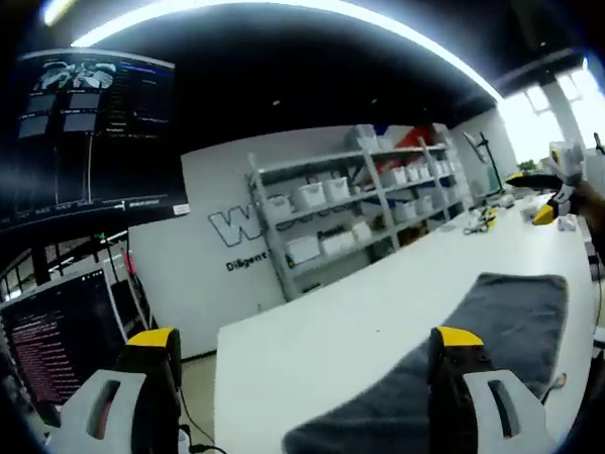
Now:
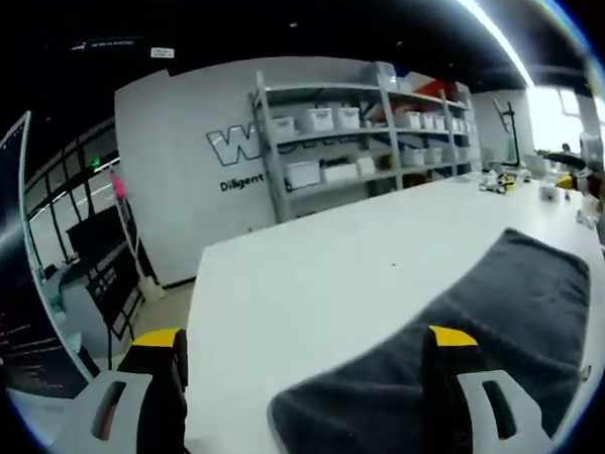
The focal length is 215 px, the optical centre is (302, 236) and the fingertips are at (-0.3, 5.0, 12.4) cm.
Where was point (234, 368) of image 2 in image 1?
[257, 419]
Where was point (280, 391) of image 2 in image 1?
[291, 429]
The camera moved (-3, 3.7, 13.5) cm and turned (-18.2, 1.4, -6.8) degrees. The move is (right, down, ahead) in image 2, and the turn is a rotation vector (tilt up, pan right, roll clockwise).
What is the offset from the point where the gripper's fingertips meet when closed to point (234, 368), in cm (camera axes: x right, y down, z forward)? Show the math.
Match in image 1: (257, 419)
Lens distortion: too large to triangulate
Depth by eye ≈ 27.7 cm
Right of the camera ≈ -10.4 cm
Down from the camera ≈ 20.5 cm
From the fingertips = (right, down, depth) - fingertips = (-10.4, 20.5, 27.7) - (-0.3, 5.0, 12.4) = (-10.1, 15.5, 15.3) cm
Between the fingers? no
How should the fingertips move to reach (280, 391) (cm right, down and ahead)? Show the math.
Match in image 1: (291, 429)
Lens distortion: too large to triangulate
Depth by eye ≈ 23.1 cm
Right of the camera ≈ -2.9 cm
Down from the camera ≈ 20.6 cm
From the fingertips = (right, down, depth) - fingertips = (-2.9, 20.6, 23.1) - (-0.3, 5.0, 12.4) = (-2.6, 15.6, 10.7) cm
Between the fingers? no
